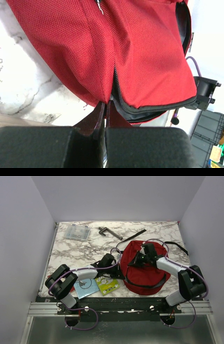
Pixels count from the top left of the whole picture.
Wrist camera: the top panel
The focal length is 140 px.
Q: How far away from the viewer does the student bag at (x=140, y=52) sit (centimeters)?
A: Looks like 15.3 cm.
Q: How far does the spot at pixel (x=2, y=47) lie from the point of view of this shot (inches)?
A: 4.4 in from the camera.
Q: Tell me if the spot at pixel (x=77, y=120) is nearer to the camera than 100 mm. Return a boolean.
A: False
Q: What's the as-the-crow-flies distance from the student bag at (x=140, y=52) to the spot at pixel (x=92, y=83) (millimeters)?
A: Somewhere around 69 mm.
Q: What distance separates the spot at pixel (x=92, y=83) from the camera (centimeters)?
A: Roughly 11.8 cm from the viewpoint.
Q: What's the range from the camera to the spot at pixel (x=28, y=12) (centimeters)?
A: Roughly 9.2 cm from the viewpoint.
